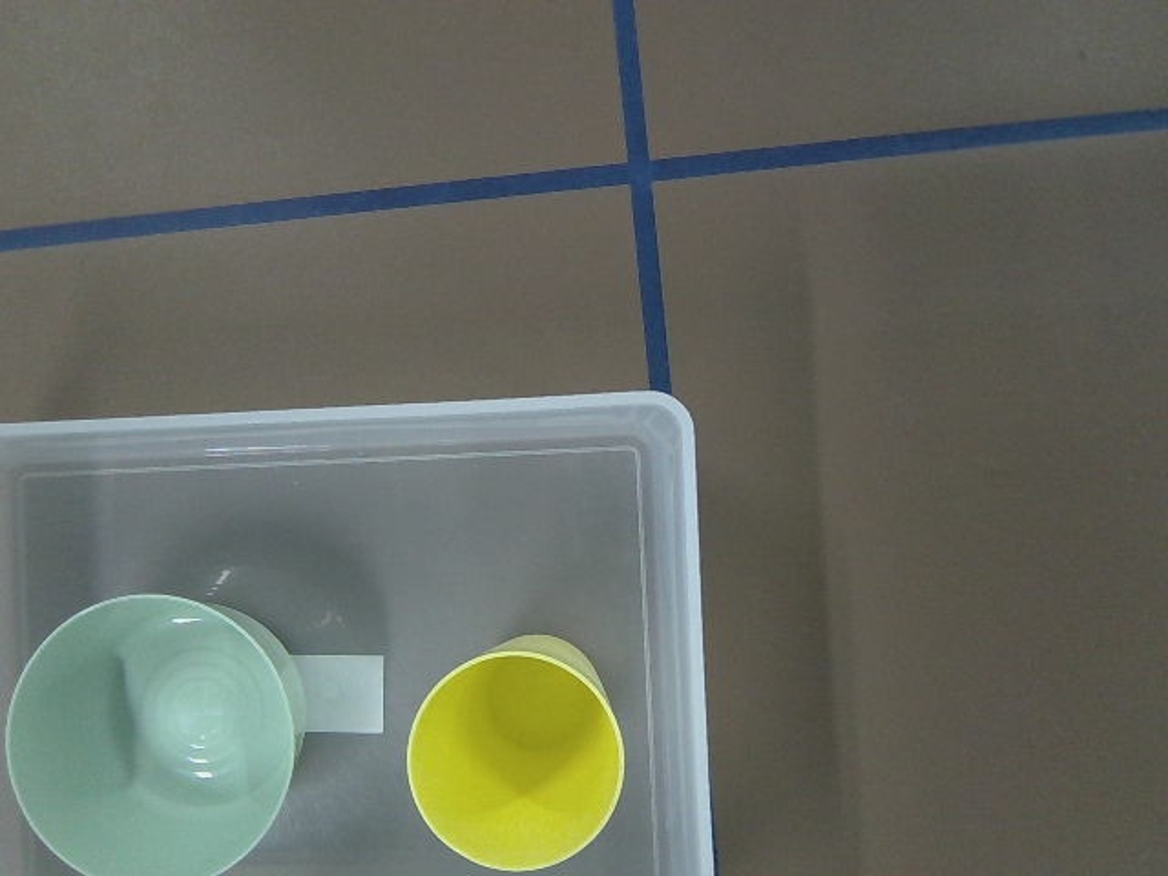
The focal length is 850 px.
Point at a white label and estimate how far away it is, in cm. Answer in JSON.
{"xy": [344, 694], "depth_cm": 38.4}
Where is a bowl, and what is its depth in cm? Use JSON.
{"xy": [156, 732], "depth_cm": 37.8}
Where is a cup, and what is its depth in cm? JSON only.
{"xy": [515, 756], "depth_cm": 36.5}
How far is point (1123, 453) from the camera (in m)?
0.38
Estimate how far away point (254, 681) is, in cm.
37.9
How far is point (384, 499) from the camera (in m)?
0.39
